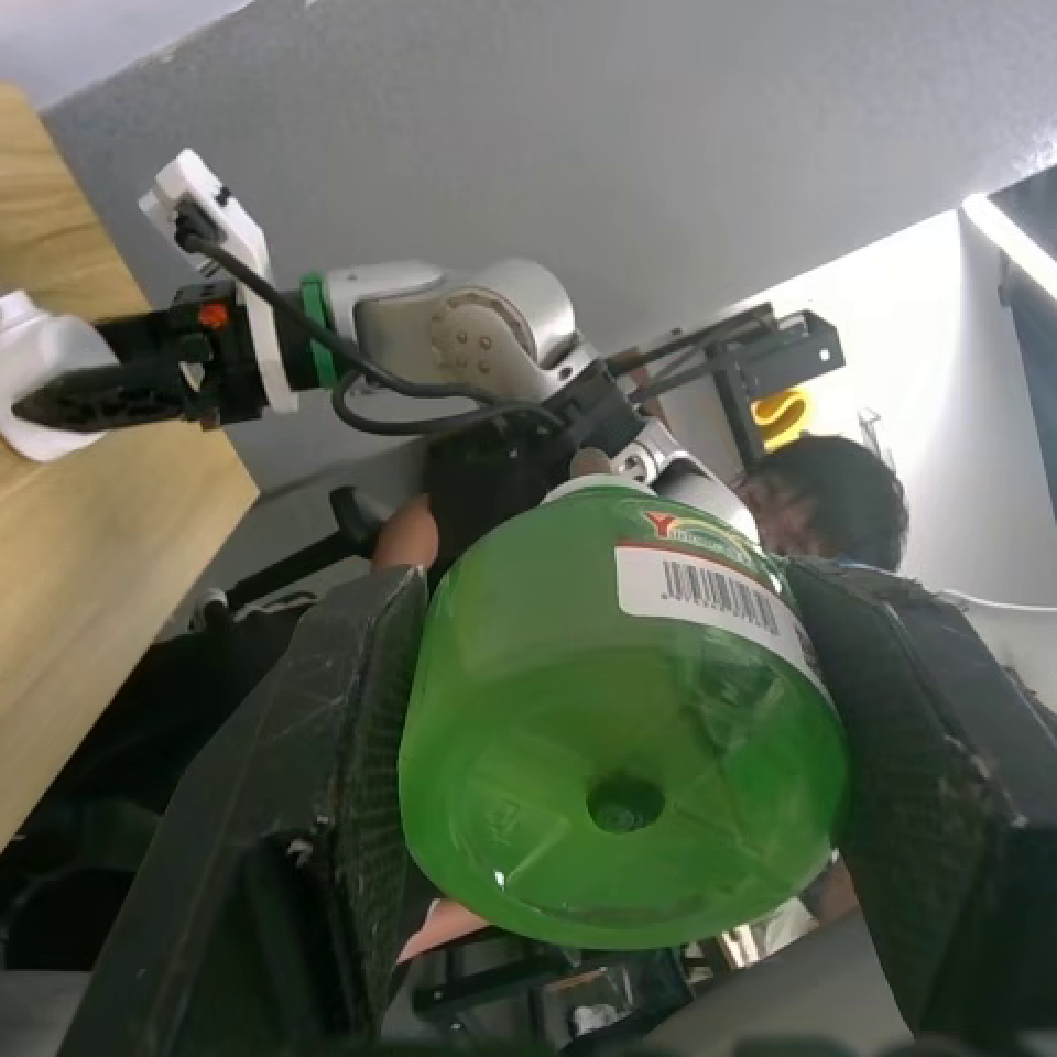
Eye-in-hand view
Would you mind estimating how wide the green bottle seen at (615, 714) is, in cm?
Around 3.9 centimetres across.

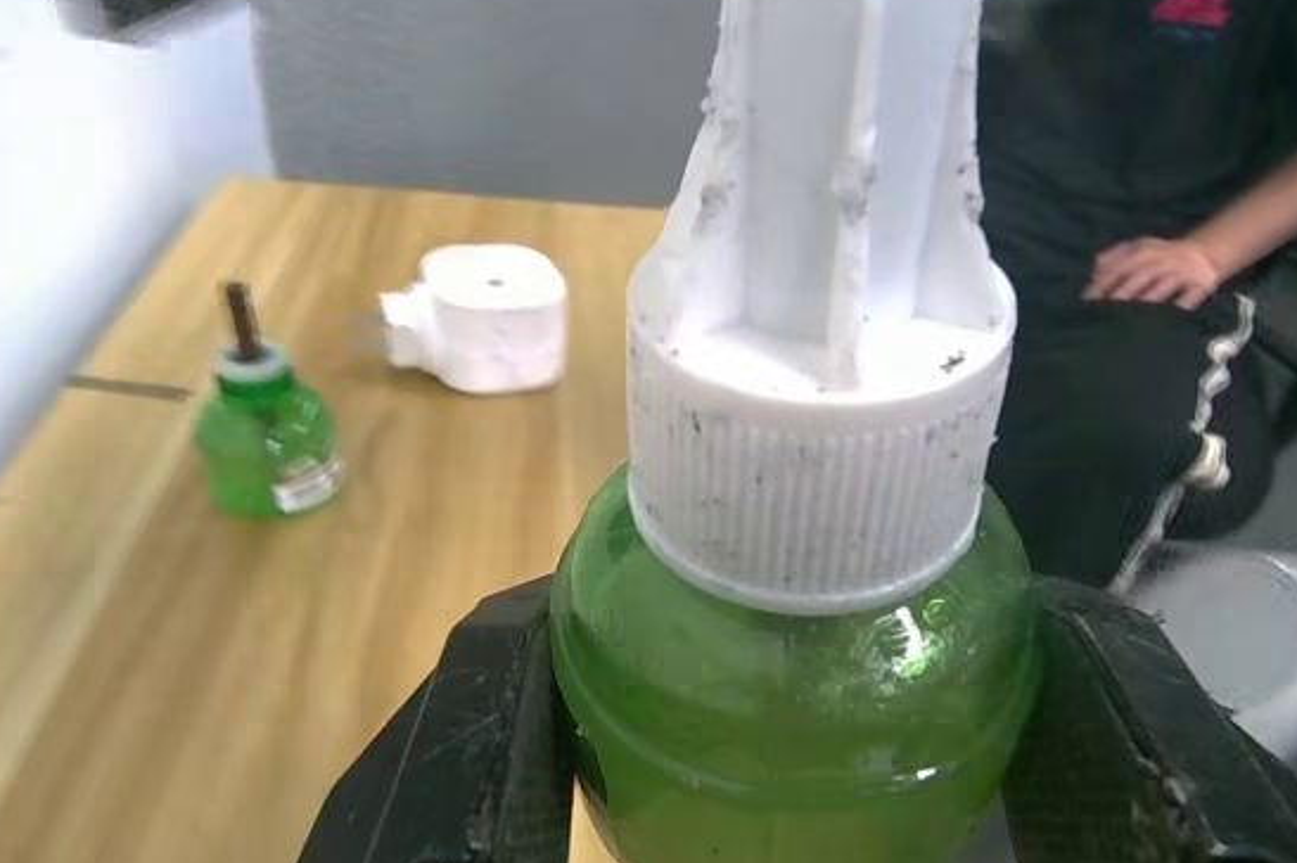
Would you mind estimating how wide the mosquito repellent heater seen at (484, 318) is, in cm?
Around 7.6 centimetres across.

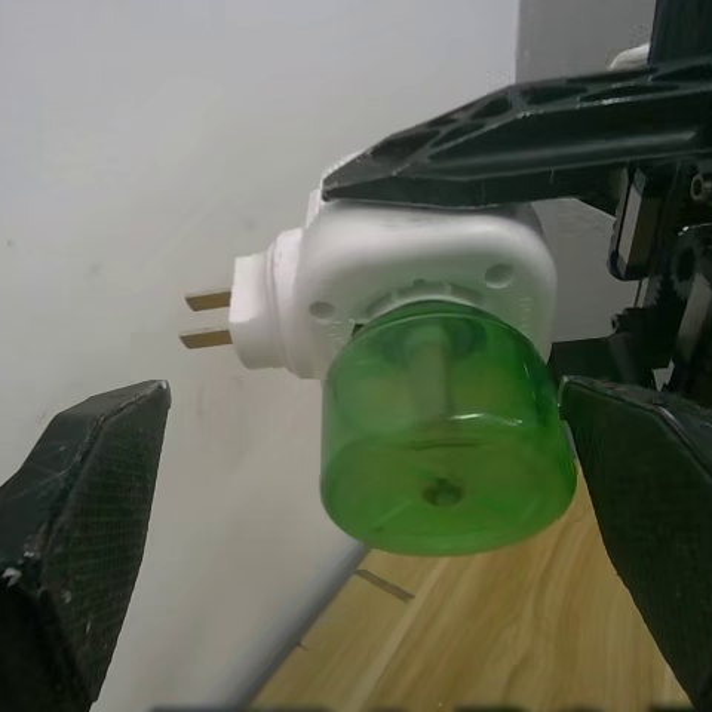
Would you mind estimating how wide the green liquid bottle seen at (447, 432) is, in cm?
Around 3.9 centimetres across.

